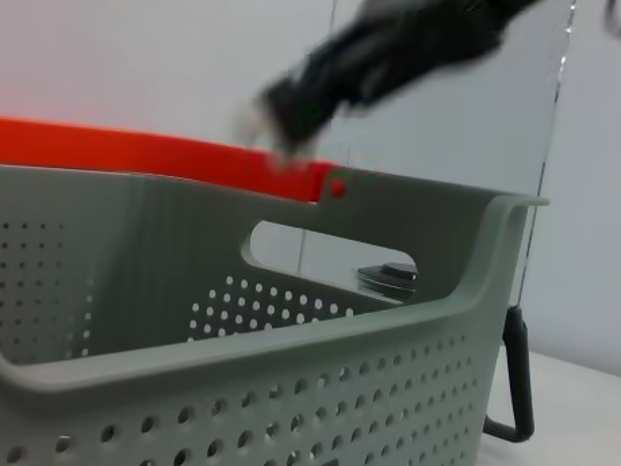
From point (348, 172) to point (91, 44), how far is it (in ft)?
0.536

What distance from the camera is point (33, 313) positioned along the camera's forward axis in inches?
17.38

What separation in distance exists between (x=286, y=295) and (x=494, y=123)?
1.546 ft

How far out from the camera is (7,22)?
426 mm

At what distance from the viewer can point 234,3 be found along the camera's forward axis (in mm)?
543

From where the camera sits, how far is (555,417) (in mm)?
687

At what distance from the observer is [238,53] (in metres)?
0.553

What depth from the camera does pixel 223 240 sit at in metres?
0.468

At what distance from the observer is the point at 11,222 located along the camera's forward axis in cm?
42.3

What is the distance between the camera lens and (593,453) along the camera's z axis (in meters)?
0.614

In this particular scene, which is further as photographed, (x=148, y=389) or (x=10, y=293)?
(x=10, y=293)

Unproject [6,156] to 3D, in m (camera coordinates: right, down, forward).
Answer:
(-0.152, -0.038, 0.417)

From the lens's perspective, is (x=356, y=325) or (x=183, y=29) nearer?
(x=356, y=325)

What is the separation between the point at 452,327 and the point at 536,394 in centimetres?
49.6

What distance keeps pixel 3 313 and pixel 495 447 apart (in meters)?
0.357

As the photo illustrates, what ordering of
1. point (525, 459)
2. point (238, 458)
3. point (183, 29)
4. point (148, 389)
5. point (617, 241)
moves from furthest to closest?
point (617, 241) → point (525, 459) → point (183, 29) → point (238, 458) → point (148, 389)

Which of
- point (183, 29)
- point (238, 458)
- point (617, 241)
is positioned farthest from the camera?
point (617, 241)

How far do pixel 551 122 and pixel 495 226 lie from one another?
70.4 cm

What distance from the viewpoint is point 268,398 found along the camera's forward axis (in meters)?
0.208

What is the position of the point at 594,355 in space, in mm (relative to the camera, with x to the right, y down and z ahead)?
(318, 137, 919)

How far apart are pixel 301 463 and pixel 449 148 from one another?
59.5 centimetres

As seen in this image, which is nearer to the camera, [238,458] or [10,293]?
[238,458]

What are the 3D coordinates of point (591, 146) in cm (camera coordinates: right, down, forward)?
(31.4, -9.6, 92.2)
